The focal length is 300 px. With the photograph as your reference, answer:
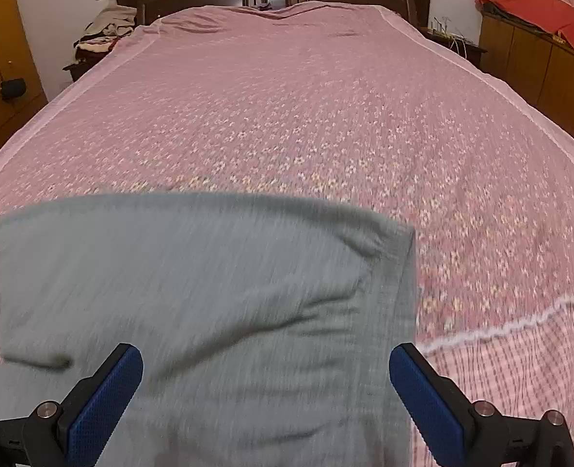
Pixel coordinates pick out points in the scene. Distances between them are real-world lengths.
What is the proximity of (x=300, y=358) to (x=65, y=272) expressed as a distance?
23.4 centimetres

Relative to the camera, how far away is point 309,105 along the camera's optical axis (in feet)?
1.423

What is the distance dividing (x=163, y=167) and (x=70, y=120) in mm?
446

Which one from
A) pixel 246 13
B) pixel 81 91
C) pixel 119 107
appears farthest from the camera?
pixel 246 13

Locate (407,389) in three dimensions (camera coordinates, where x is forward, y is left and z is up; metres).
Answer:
(0.089, -0.044, -0.054)

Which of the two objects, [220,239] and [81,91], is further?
[81,91]

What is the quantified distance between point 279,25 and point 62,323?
135.5 centimetres

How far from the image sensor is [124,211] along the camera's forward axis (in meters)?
0.280

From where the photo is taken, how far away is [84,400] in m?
0.060

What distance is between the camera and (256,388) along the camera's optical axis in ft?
0.497

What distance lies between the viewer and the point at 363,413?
0.141m

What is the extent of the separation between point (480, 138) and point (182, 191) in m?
0.420

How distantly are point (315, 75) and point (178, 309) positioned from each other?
53.5 cm

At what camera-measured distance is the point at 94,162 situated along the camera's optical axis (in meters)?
0.364

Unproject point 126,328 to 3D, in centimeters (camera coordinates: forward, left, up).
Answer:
(17.8, 11.1, -6.5)

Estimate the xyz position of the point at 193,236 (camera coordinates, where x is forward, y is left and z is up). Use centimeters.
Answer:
(24.8, 8.0, -0.2)

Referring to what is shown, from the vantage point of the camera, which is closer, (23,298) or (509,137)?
(23,298)

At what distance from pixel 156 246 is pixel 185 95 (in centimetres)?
39.0

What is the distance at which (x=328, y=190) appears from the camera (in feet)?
0.952

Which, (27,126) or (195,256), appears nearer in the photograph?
(195,256)

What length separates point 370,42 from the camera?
0.840m

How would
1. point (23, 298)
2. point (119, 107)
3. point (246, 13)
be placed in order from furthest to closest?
1. point (246, 13)
2. point (119, 107)
3. point (23, 298)

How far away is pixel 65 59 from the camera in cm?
157.7
